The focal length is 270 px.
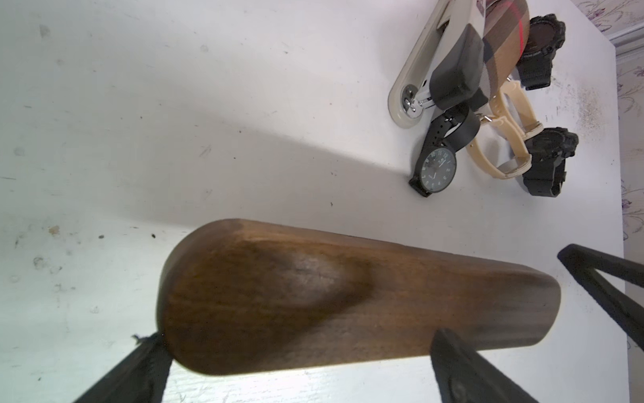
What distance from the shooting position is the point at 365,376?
0.719 feet

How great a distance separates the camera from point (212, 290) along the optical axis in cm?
8.0

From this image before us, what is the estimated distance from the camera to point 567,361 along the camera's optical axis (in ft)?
1.317

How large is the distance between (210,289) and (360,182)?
161 mm

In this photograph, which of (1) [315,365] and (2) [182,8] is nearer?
(1) [315,365]

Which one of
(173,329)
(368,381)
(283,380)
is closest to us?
(173,329)

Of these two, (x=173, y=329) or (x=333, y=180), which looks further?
(x=333, y=180)

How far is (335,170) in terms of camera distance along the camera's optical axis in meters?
0.210

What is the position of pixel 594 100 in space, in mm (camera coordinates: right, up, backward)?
(474, 166, -498)

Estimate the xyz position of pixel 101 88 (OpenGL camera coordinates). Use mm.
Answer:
(-118, 56, -133)

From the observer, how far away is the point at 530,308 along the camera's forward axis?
184 mm

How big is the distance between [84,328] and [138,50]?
0.142m

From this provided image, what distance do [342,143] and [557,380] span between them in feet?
1.411

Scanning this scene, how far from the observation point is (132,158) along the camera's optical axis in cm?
14.0

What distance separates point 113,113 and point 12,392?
131mm

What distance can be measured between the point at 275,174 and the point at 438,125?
16.8cm

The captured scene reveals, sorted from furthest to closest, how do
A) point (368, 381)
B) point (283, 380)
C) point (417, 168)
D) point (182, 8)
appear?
point (417, 168) → point (368, 381) → point (283, 380) → point (182, 8)

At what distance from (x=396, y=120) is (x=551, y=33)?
0.230m

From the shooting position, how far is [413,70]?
0.245 m

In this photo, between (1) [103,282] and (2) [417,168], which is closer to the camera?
(1) [103,282]

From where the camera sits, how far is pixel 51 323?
0.121 meters

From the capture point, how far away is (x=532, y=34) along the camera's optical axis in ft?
1.067

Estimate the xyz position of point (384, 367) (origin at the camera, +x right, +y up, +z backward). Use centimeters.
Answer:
(5.1, -12.8, -23.0)
